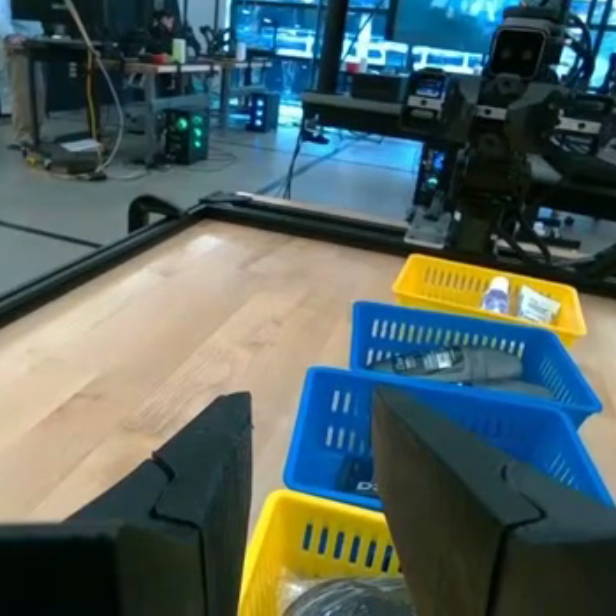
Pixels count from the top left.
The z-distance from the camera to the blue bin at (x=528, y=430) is 33.4 cm.
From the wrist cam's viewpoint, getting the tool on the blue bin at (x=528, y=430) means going down.
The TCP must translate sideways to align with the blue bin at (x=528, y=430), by 15.1 cm right.
